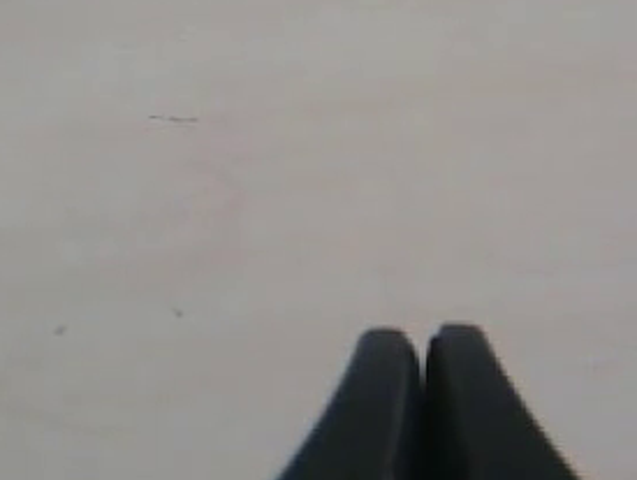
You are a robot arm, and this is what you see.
[request] depth of the spot at pixel [577, 355]
Report lengths in mm.
[reply] 346 millimetres.
[request] camera to the spot at pixel [573, 216] distance pls
Report lengths in mm.
[reply] 393 millimetres.
[request] Calculate the distance from the spot at pixel [610, 369] to the spot at pixel [573, 216]. Report lengths in mm.
[reply] 71 millimetres.
[request] Check whether the distance from the camera to the spot at pixel [482, 240] is below 800 millimetres.
[reply] Yes.
[request] Calculate the distance from the spot at pixel [66, 221] to the spot at pixel [577, 355]. Report lengths in mm.
[reply] 202 millimetres.
